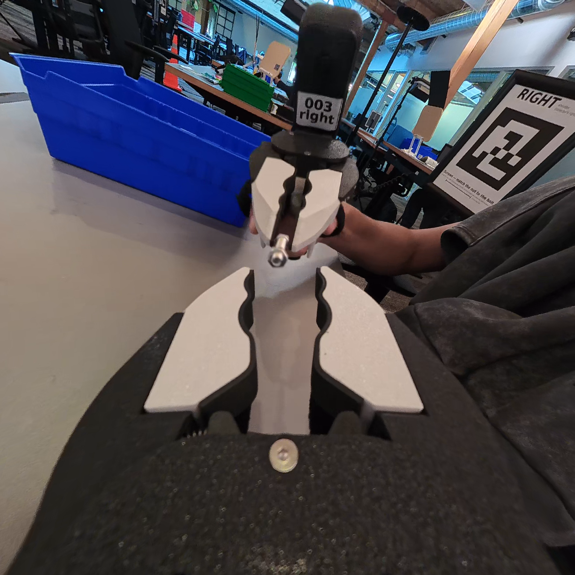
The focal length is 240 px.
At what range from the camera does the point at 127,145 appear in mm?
306

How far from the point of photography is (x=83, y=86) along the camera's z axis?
264mm

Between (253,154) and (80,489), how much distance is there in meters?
0.219

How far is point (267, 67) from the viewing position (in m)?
2.064

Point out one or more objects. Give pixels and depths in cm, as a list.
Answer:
- blue plastic bin (140, 134): 29.6 cm
- bolt (281, 241): 14.9 cm
- framed black-and-white marker sign (513, 146): 59.1 cm
- nut (275, 258): 13.7 cm

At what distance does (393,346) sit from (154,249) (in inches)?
10.97

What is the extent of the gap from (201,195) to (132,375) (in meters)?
0.331

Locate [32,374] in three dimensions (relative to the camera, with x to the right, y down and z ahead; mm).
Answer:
(-163, 56, 154)

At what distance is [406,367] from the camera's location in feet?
0.234

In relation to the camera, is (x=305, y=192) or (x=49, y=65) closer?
(x=305, y=192)

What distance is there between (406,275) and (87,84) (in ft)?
2.136

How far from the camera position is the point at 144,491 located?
0.044 metres

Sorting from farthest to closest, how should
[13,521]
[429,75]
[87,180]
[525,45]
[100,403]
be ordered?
[429,75] → [525,45] → [87,180] → [13,521] → [100,403]

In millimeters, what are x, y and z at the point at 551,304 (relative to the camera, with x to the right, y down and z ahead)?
(296, 19, 270)

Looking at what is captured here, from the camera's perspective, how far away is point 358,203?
3.383 metres

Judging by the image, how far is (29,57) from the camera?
0.268m

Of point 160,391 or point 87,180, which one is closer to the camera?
point 160,391

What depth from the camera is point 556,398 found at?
200 millimetres
